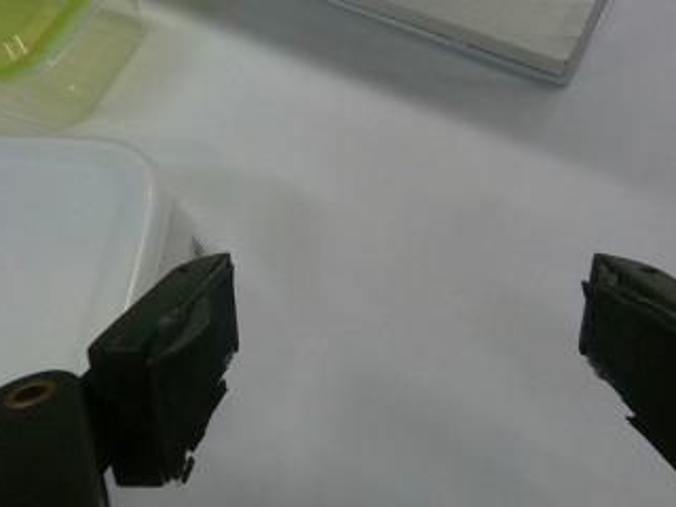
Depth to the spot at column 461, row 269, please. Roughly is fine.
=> 20 cm
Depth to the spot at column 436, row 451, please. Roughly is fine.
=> 17 cm
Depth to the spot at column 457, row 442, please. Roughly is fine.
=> 17 cm
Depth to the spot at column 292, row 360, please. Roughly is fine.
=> 20 cm
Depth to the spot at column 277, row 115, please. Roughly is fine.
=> 25 cm
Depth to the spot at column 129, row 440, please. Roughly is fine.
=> 7 cm
